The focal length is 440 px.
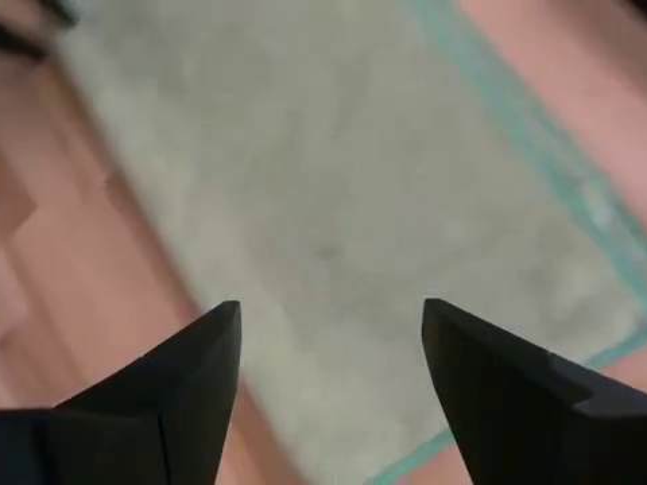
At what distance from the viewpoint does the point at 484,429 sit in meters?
0.080

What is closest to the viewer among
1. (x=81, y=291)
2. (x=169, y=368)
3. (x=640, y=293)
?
(x=169, y=368)

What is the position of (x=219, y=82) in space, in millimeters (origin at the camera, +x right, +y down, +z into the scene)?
(-65, -98, 266)

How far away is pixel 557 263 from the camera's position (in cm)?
22.5

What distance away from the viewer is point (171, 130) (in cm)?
26.8

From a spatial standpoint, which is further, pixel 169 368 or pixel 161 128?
pixel 161 128

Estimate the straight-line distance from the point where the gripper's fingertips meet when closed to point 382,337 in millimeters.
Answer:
132

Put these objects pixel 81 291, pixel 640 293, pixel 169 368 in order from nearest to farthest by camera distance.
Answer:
1. pixel 169 368
2. pixel 640 293
3. pixel 81 291

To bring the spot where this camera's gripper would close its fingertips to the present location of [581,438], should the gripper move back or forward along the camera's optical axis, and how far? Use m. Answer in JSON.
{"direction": "back", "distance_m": 0.052}

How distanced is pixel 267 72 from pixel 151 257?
133 mm

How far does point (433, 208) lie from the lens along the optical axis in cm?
23.7

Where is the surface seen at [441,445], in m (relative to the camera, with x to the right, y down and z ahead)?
(0.060, 0.103, 0.226)

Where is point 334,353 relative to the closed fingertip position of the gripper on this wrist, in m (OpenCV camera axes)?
(0.003, 0.041, 0.129)

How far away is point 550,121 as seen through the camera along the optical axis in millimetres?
231

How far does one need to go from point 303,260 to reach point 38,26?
257 millimetres

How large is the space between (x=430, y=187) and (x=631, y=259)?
10.1cm

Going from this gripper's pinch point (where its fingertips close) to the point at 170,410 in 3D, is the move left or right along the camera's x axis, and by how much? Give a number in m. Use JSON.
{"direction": "left", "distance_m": 0.024}

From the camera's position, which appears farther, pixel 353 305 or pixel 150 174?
pixel 150 174

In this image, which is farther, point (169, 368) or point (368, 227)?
point (368, 227)

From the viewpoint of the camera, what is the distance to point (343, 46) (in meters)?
0.254

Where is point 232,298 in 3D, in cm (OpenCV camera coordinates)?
(-5.3, 3.2, 25.1)

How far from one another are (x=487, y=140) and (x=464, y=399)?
181 mm

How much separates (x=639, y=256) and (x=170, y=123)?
0.873ft

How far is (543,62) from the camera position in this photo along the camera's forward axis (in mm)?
234

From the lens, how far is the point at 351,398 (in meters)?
0.234

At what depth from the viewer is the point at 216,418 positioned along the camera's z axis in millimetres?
82
